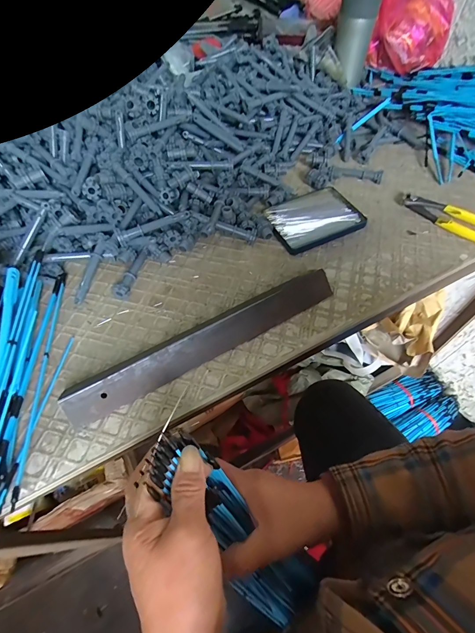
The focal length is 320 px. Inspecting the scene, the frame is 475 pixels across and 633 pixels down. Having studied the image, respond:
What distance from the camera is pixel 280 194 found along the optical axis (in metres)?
0.473

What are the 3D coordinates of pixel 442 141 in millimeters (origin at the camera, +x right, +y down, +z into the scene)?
(365, -310, 550)

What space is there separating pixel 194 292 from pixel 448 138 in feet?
1.755

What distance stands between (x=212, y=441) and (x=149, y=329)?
2.446 ft

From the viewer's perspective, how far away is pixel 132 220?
0.441 metres

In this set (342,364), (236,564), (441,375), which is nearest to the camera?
(236,564)

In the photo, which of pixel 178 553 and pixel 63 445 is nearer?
pixel 178 553

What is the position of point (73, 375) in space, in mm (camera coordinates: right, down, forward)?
(-176, 64, 347)

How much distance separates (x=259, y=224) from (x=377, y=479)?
1.089 ft

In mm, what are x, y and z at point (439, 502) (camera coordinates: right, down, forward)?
(176, 162, 261)

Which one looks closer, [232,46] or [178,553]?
[178,553]

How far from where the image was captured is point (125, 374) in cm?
32.1

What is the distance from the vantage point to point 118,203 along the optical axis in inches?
17.13

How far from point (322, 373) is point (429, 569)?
811mm

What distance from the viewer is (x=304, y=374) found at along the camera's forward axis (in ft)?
3.237

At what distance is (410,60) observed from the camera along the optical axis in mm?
656

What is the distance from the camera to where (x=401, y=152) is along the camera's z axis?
558mm

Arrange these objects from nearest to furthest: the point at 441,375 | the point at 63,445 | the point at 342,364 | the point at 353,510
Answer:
the point at 353,510
the point at 63,445
the point at 342,364
the point at 441,375

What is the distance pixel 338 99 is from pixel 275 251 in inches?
15.41

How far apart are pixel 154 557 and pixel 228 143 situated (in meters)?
0.543

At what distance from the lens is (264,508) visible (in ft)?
0.857

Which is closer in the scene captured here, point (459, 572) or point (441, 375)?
point (459, 572)

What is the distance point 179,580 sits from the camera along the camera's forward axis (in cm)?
17.7
